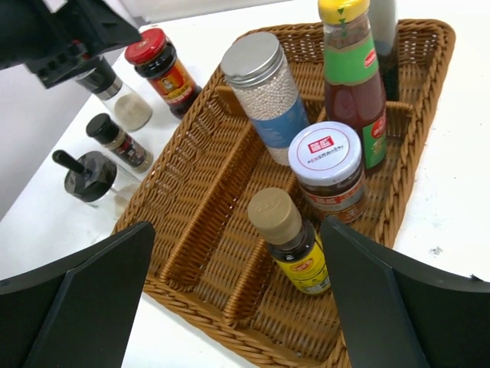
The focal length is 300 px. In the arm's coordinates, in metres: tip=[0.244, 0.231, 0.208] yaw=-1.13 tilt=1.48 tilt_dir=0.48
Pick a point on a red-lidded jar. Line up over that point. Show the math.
Red-lidded jar: pixel (154, 57)
Where the gripper would land: (316, 303)
Offset right in the image ≈ -0.153 m
Offset up in the image ≈ 0.309 m
Image right, in the arm's axes = (cos(yaw), sin(yaw)) = (cos(-1.13), sin(-1.13)) = (0.427, -0.904)
Image up, in the arm's axes = (-sin(yaw), cos(yaw)) = (0.904, 0.427)
Move = offset right × image right + offset up × image up = -0.153 × (0.427, -0.904) + 0.309 × (0.904, 0.427) = (0.214, 0.270) m
New position = tip + move = (0.244, 0.231) + (0.214, 0.270) = (0.458, 0.501) m
Length of the move = √(0.214² + 0.270²) = 0.345 m
Lined up before the move (within 0.02 m)? 0.345 ≥ 0.02, so no
